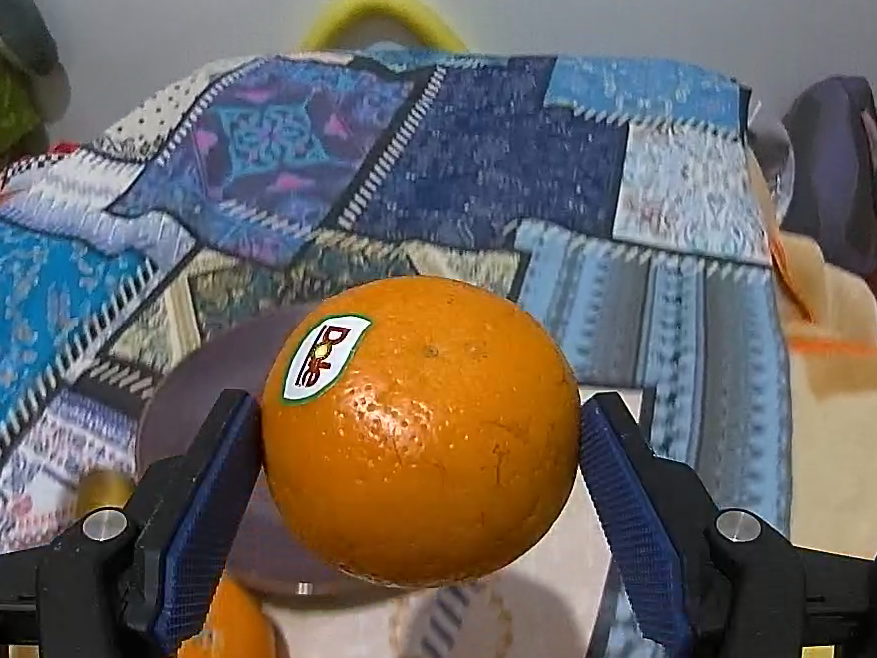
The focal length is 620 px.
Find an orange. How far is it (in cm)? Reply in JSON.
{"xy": [420, 409], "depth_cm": 9.8}
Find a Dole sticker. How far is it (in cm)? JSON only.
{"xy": [331, 341], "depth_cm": 10.9}
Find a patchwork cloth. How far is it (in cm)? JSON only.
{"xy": [580, 189], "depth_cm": 46.7}
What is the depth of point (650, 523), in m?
0.074
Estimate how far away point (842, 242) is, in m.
1.109
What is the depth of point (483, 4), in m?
1.265
